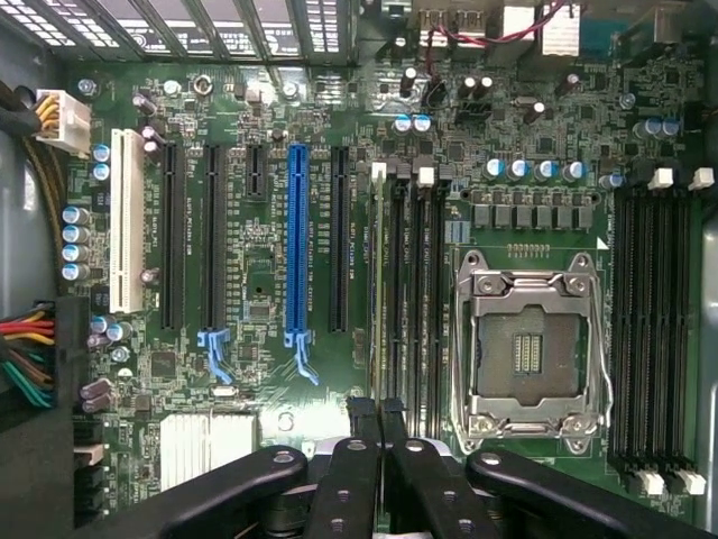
Query: In this picture, how far from the camera is the ram at <378, 292>? [cm] Use a full sentence.
Result: The range from the camera to the ram at <378, 292> is 22 centimetres.
Query: distance camera the open processor socket at <528, 343>
[cm] Use a full sentence.
Result: Along the camera's viewing axis, the open processor socket at <528, 343> is 22 centimetres out.
Query: what is distance of pixel <352, 128> to the camera
[cm] Use a full sentence.
Result: From the viewpoint of this photo, pixel <352, 128> is 22 centimetres away.
Query: what is distance of pixel <533, 249> to the camera
[cm] Tell me briefly.
Result: From the lens, pixel <533, 249> is about 22 centimetres away.
Query: I want to know how far pixel <71, 108> is from the camera. [cm] Use a full sentence.
Result: Judging by eye, pixel <71, 108> is 20 centimetres from the camera.
Query: What depth does the camera see pixel <604, 258> at? [cm] Tell me briefly.
Result: The camera sees pixel <604, 258> at a depth of 22 centimetres.
Query: Say how far the ram at <378, 292> is from the open processor socket at <528, 343>. [cm] Use a full sentence.
Result: The distance separating the ram at <378, 292> and the open processor socket at <528, 343> is roughly 8 centimetres.
Query: Guess how far pixel <356, 61> is from the lens. [cm] Tell me briefly.
Result: The scene depth at pixel <356, 61> is 22 centimetres.
